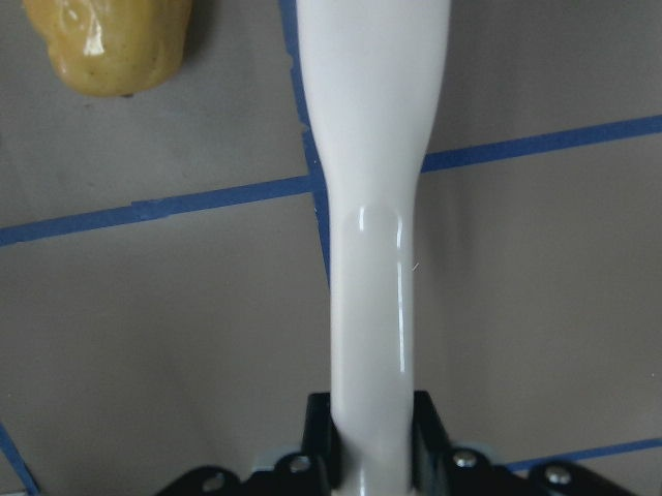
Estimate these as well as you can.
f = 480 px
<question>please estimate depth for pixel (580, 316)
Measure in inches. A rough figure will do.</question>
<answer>I'd say 12 inches.</answer>
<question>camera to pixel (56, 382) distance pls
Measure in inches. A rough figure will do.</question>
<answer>Estimated at 12 inches.</answer>
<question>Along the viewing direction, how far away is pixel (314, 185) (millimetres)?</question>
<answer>261 millimetres.</answer>
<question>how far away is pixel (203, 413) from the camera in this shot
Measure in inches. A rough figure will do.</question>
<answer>Estimated at 13 inches.</answer>
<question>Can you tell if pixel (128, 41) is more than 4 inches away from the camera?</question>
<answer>Yes.</answer>
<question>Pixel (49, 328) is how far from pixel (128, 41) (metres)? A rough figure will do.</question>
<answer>Somewhere around 0.19 metres.</answer>
